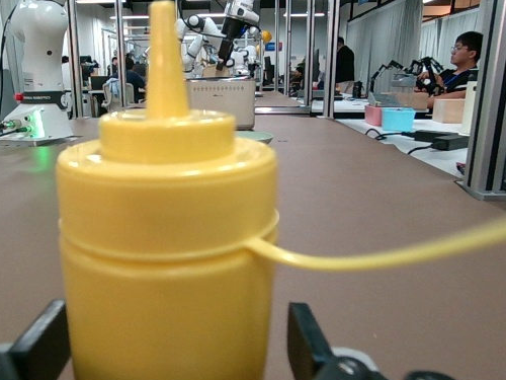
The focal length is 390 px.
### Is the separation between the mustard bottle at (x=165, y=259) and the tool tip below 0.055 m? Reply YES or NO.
NO

